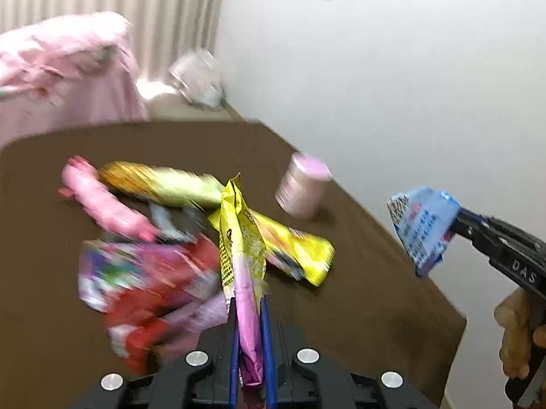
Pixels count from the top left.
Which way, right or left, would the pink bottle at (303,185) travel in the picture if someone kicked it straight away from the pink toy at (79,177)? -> right
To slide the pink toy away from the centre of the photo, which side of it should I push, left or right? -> right
